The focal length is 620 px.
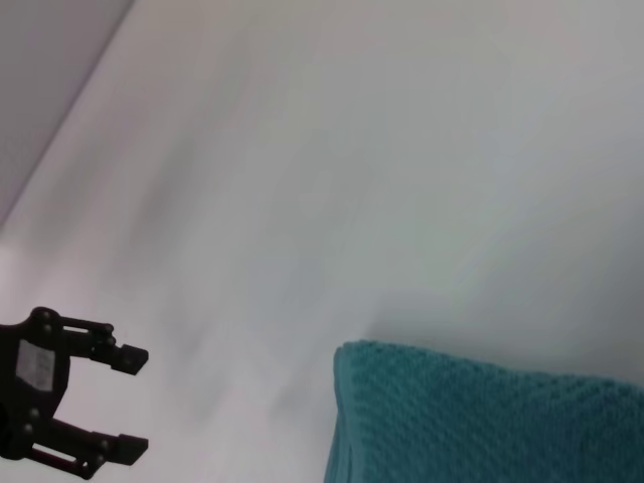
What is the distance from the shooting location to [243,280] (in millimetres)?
434

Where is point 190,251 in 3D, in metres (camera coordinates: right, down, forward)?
(-0.091, 0.012, 0.494)

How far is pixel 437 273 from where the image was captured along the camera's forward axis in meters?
0.357

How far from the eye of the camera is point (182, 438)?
0.439 metres

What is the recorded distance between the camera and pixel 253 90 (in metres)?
0.467

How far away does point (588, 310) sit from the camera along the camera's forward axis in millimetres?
319

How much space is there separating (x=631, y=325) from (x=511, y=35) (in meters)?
0.179

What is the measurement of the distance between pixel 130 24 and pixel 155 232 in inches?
9.24

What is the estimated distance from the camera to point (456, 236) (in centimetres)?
35.7

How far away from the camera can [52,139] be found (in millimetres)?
738

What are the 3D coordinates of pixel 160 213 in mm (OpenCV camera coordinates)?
(-126, -19, 545)

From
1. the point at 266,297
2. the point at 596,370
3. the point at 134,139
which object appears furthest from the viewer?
the point at 134,139

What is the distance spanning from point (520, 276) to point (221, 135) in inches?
10.52

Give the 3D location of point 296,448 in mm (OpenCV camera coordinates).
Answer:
(-5, 128, 378)

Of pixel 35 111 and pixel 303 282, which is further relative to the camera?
pixel 35 111

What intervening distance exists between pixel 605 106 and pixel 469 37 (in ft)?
0.297

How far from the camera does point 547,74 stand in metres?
0.358

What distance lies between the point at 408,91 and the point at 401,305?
0.135 m

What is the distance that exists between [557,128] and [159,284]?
0.325 meters

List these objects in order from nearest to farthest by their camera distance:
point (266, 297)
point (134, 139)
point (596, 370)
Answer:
point (596, 370) < point (266, 297) < point (134, 139)

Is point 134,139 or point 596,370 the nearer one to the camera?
point 596,370

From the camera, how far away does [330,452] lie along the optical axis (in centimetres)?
36.0

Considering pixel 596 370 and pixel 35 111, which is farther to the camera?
pixel 35 111
